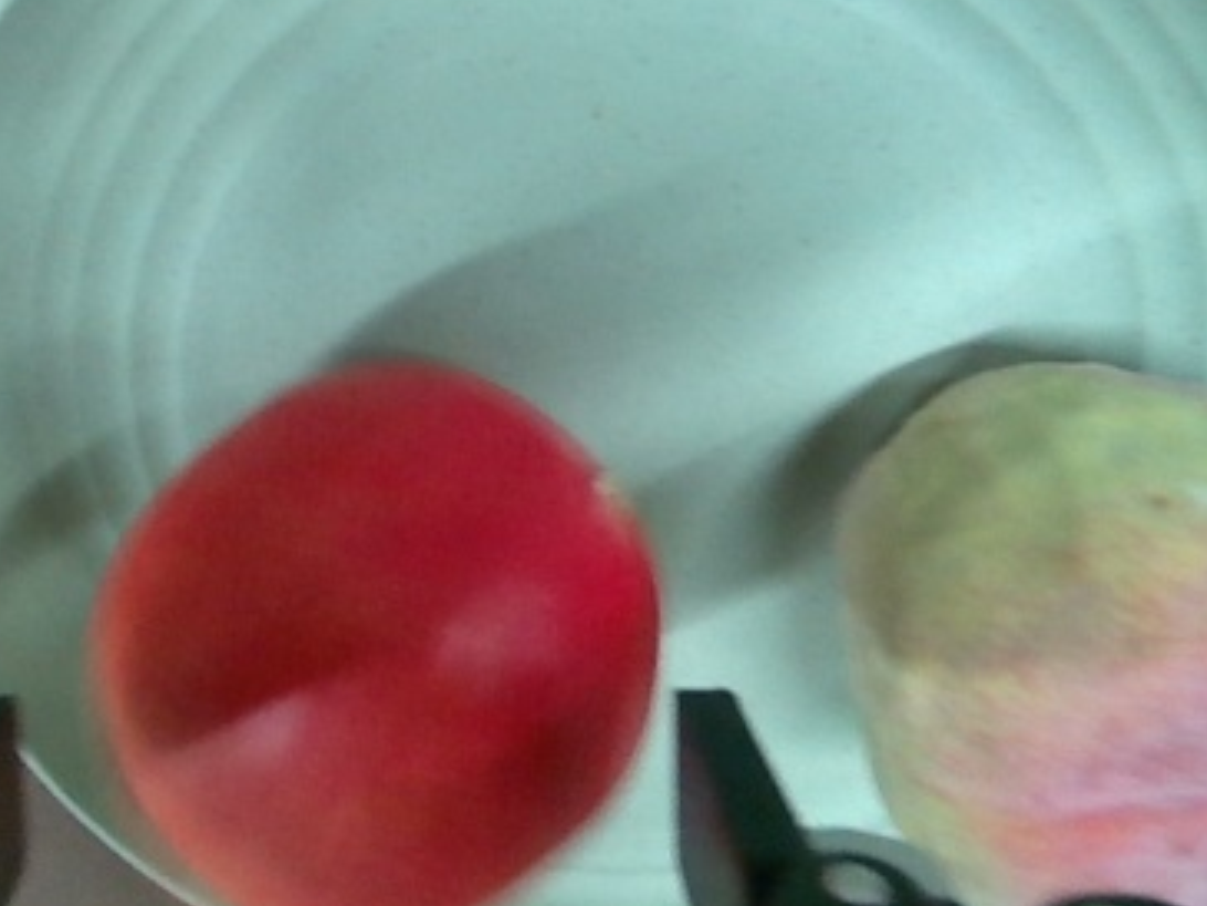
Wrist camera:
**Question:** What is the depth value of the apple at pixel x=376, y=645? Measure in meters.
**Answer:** The apple at pixel x=376, y=645 sits about 0.159 meters away.

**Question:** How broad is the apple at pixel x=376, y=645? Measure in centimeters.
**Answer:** Around 7.6 centimeters, I'd say.

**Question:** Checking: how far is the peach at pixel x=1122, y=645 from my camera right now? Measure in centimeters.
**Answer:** The depth is 15.1 centimeters.

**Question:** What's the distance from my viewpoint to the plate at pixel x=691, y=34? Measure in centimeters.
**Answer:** 18.7 centimeters or so.

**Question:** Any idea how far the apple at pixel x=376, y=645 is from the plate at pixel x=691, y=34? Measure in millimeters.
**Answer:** approx 97 millimeters

